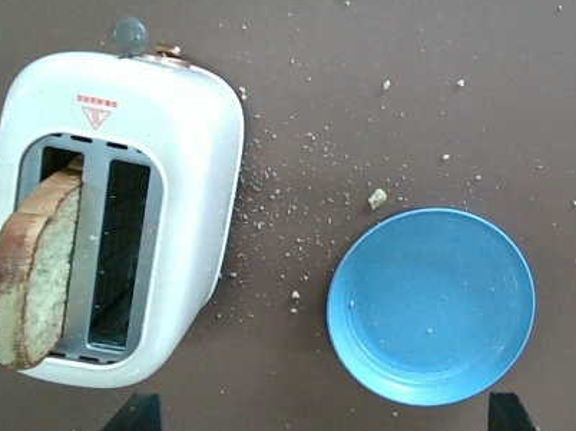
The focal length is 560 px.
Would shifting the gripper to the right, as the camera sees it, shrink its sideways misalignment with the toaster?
no
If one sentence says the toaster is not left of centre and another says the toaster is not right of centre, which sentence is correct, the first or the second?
the second
